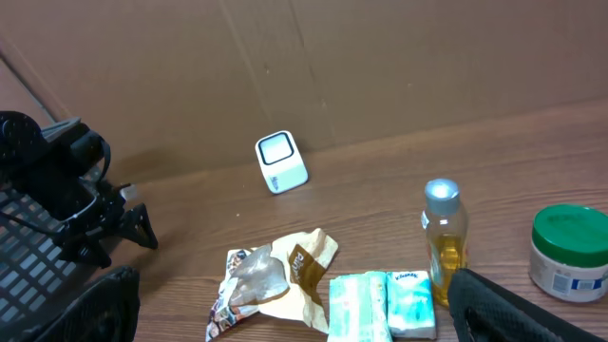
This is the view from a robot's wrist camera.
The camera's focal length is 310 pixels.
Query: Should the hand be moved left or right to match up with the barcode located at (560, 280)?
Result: right
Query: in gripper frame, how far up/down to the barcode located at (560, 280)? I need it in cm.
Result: 16.2 down
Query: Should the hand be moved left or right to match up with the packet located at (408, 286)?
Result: right
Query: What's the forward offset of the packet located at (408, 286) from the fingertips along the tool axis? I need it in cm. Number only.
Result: 21.0
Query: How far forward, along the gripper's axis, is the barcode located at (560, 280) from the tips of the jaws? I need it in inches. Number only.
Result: 6.6
